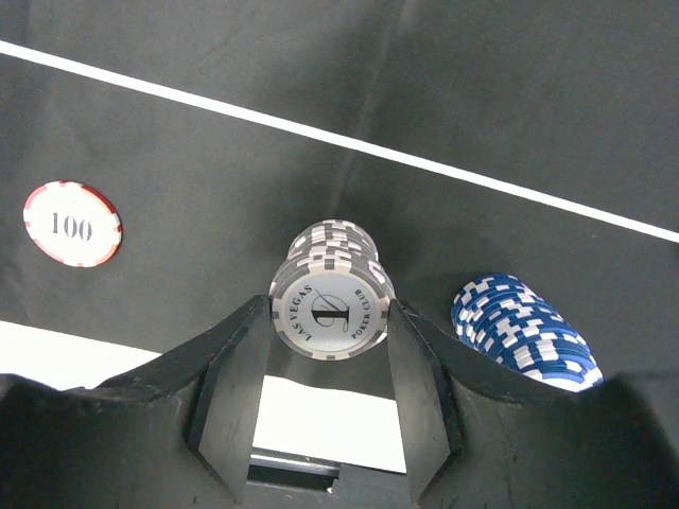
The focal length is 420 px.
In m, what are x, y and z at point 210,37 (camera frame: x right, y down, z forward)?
(-0.046, -0.079, 0.152)

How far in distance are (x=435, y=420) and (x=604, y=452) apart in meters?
0.046

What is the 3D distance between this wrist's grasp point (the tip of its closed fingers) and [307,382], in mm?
94

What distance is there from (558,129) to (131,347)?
22.6 cm

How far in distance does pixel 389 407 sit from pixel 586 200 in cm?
14.7

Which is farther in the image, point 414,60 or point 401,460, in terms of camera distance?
point 401,460

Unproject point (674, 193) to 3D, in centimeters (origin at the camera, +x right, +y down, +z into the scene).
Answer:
(14.8, -2.6, 18.1)

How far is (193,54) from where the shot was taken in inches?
6.08

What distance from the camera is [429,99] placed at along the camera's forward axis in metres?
0.163

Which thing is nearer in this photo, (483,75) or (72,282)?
(483,75)

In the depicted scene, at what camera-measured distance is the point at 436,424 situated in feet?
0.264

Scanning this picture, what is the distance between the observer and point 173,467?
0.063 metres

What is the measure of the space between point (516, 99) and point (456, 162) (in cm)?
3.3

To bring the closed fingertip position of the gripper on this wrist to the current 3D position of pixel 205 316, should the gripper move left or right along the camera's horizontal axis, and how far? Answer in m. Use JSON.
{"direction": "left", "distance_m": 0.063}

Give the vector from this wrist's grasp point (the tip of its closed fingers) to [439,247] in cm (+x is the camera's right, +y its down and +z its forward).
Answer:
(5.0, -2.1, 4.2)

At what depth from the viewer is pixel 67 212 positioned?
178 millimetres

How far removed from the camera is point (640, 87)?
0.162 meters

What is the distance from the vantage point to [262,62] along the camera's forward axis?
0.156 m

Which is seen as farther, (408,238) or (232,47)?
(408,238)

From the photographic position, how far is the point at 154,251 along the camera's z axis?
191 mm

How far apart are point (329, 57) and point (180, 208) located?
0.289ft

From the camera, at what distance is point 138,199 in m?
0.179

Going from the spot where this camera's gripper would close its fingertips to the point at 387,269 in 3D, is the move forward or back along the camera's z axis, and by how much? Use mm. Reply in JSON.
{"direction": "forward", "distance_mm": 47}

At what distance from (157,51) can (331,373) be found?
0.555ft

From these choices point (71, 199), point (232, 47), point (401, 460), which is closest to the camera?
point (232, 47)

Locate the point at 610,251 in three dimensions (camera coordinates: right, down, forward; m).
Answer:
(0.128, -0.001, 0.193)

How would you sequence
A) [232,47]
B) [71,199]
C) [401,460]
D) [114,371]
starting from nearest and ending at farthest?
[232,47] < [71,199] < [114,371] < [401,460]
